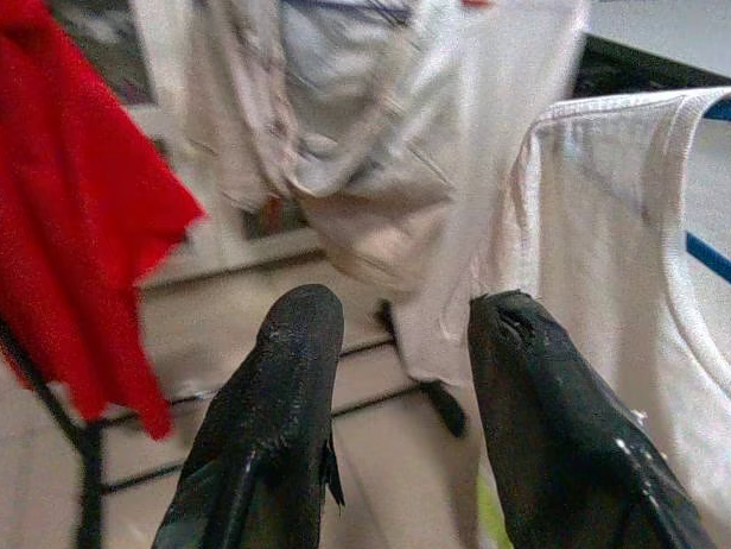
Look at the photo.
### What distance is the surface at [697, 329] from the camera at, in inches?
8.8 inches.

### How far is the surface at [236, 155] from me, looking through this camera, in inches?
25.6 inches.

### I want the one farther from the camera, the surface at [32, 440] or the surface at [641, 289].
The surface at [32, 440].

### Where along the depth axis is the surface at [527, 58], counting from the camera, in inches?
23.8 inches.

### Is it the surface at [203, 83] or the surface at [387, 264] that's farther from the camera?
The surface at [387, 264].

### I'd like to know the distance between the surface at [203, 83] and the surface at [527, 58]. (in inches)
16.6 inches.

